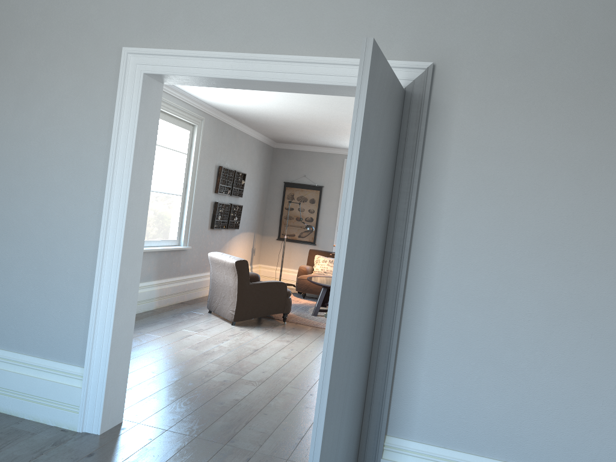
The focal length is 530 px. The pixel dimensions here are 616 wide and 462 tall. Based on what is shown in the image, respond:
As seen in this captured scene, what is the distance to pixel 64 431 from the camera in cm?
302

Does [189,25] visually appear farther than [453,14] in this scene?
Yes

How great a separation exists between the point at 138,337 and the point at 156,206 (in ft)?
72.3

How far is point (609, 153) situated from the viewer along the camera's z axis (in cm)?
242

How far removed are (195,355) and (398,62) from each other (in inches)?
132

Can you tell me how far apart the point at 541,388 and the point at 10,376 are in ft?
9.61

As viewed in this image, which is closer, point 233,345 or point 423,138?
point 423,138

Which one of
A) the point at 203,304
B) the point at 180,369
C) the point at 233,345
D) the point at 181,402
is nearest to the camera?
the point at 181,402

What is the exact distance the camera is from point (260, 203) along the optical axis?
10058 mm

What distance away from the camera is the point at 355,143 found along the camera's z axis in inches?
77.7

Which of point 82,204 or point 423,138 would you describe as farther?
point 82,204

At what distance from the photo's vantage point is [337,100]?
6.03 meters

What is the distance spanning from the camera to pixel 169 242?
6984 mm

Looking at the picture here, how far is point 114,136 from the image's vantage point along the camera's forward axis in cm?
301

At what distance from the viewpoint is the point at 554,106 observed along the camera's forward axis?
2.48 metres

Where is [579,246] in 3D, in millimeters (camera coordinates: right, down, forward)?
(1244, 86, 2449)

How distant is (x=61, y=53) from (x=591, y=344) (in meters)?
3.24

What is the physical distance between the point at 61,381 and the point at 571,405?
8.90 feet

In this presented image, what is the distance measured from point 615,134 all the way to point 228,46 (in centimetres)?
197

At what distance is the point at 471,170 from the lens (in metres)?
2.57

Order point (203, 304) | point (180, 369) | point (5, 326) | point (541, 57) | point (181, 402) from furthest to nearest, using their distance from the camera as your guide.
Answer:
point (203, 304) > point (180, 369) > point (181, 402) > point (5, 326) > point (541, 57)

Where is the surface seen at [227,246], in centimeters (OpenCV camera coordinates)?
(-132, 32, 880)

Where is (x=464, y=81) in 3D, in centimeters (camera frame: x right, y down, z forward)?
(76, -71, 258)
